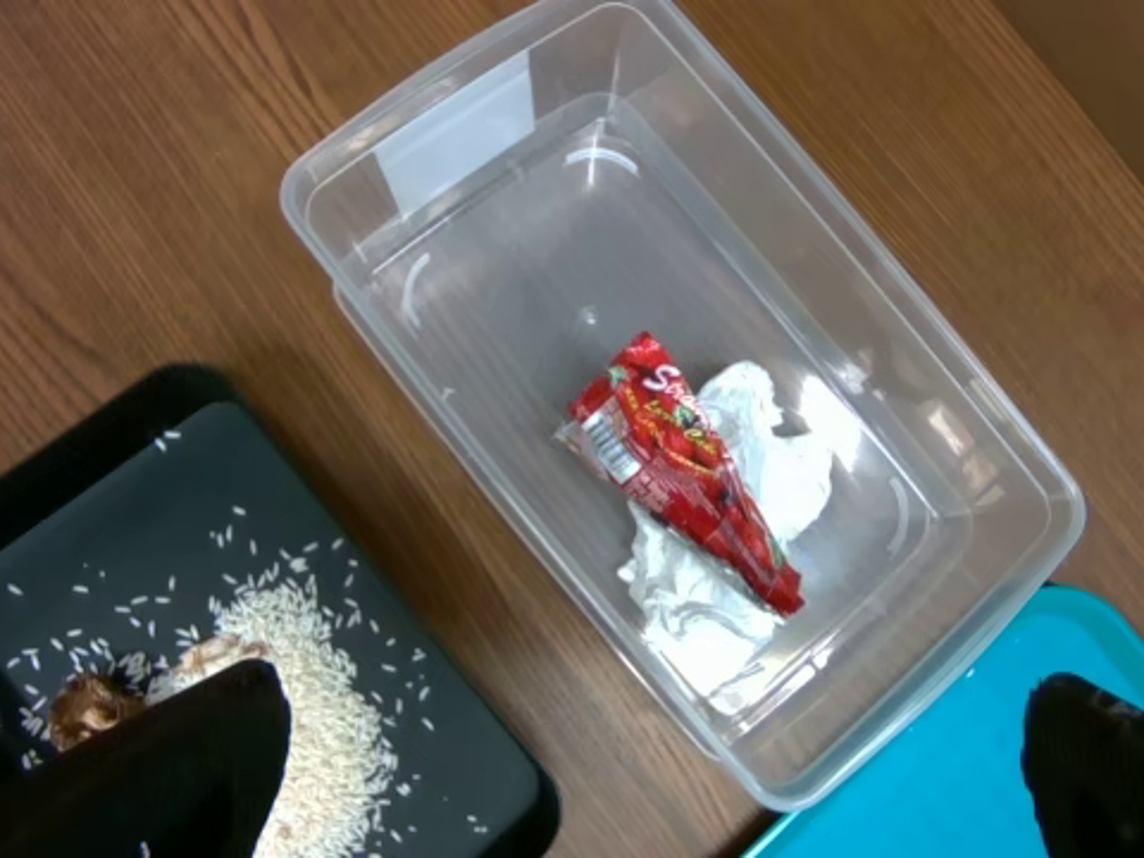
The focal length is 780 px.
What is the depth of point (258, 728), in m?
0.089
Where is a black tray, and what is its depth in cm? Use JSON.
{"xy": [98, 520], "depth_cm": 35.7}
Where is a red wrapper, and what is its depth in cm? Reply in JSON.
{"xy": [644, 437], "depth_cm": 33.7}
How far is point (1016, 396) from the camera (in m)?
0.444
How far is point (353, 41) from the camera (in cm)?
41.9
